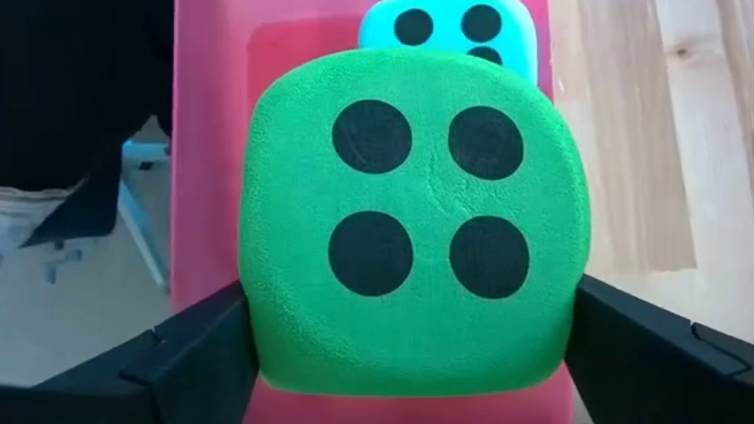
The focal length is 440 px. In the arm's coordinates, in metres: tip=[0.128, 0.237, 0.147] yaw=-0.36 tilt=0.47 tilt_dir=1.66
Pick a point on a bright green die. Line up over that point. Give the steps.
Bright green die: at (412, 223)
Going straight down, the gripper lands at: (419, 294)
Offset right in the image ≈ 0.001 m
Offset up in the image ≈ 0.017 m
Image right, in the arm's axes = (cos(yaw), sin(yaw)) = (cos(-0.36), sin(-0.36)) = (0.936, -0.352)
Image up, in the arm's axes = (-sin(yaw), cos(yaw)) = (0.352, 0.936)
Move = offset right * image right + offset up * image up = 0.001 * (0.936, -0.352) + 0.017 * (0.352, 0.936) = (0.007, 0.016) m
Target = tip + move = (0.128, 0.237) + (0.007, 0.016) = (0.135, 0.253) m
Length of the move = sqrt(0.007^2 + 0.016^2) = 0.017 m
Lined up before the move (within 0.02 m)? 0.017 < 0.02, so yes
